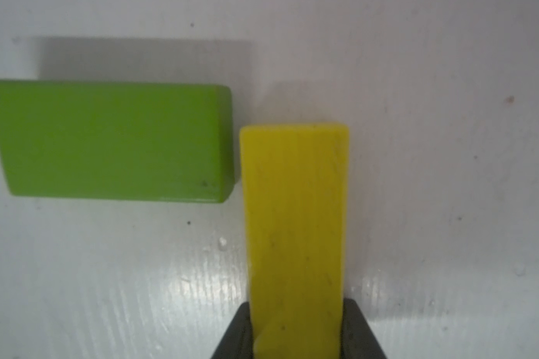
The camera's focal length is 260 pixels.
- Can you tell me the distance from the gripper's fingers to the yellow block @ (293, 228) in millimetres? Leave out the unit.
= 39
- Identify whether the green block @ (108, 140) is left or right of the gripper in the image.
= left
